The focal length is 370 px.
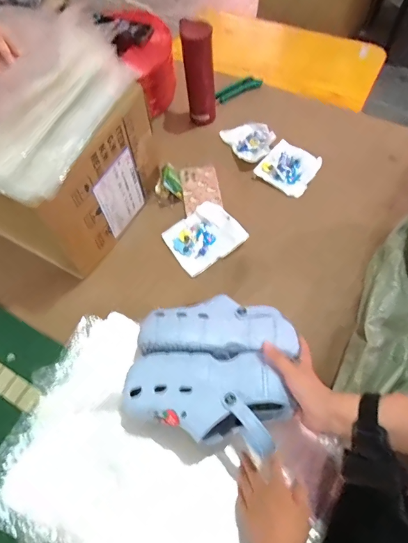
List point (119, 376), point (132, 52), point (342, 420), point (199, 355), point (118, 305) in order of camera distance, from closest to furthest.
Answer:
point (342, 420)
point (199, 355)
point (119, 376)
point (118, 305)
point (132, 52)

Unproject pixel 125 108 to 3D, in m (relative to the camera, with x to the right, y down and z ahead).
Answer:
(-0.129, -0.265, 0.602)

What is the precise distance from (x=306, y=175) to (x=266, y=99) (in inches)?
8.95

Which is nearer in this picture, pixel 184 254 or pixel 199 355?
pixel 199 355

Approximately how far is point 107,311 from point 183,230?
21.5cm

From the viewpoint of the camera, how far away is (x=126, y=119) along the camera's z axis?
24.15 inches

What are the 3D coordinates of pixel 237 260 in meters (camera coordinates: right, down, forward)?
(0.065, -0.022, 0.719)

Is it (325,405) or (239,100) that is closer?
(325,405)

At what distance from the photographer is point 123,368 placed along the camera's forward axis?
61.6 cm

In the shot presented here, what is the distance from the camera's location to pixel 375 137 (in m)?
0.815

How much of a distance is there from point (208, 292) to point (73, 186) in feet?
0.996

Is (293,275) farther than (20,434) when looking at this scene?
Yes

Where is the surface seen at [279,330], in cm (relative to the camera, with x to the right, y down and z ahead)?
(11.7, 9.2, 57.5)

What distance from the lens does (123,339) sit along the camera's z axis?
63.3 cm

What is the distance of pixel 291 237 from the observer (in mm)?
715

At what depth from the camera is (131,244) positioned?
0.739 meters

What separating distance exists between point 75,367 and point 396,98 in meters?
1.695

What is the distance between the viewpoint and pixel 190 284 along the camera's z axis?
70.8 cm

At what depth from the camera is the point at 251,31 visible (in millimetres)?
1038

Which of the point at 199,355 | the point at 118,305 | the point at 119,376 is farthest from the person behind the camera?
the point at 118,305

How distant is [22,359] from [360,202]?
745 mm

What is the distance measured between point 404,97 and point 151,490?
1774mm

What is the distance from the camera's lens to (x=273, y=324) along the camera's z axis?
577mm
